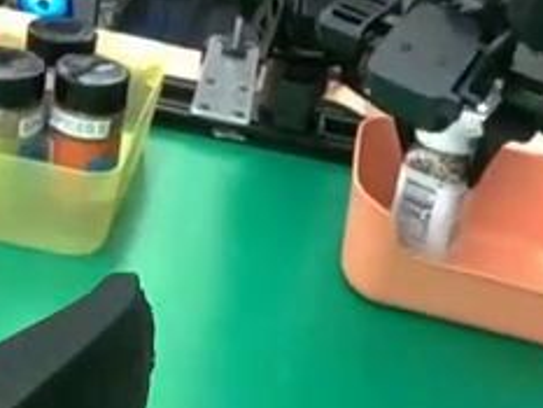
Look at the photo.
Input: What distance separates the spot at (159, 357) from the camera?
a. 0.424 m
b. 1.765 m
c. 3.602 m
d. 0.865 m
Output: a
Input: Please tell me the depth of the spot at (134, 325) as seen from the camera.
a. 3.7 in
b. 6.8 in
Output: a
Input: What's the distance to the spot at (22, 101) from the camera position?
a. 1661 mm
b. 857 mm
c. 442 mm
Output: c
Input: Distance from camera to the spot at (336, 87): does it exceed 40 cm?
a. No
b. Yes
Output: b
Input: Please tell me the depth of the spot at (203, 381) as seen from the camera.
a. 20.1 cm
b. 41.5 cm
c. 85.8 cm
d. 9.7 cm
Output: b
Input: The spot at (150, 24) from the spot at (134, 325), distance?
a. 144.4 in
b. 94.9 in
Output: b
